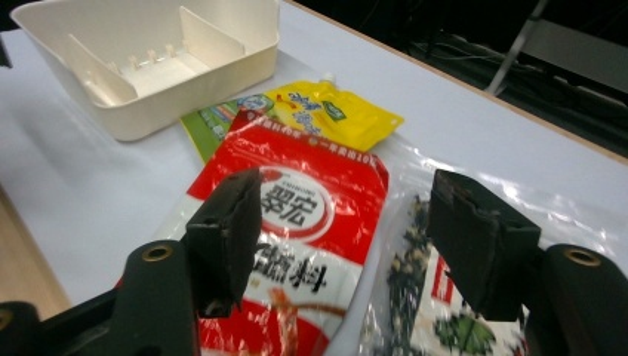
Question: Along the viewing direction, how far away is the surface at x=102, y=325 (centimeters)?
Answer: ~6 cm

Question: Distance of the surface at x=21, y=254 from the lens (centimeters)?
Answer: ~24 cm

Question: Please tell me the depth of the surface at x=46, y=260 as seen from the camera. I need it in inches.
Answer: ~9 in

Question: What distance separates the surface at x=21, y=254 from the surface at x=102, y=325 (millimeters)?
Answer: ~255 mm

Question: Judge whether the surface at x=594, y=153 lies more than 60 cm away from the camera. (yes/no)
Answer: no

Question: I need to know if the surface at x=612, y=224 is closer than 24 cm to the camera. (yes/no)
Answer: no

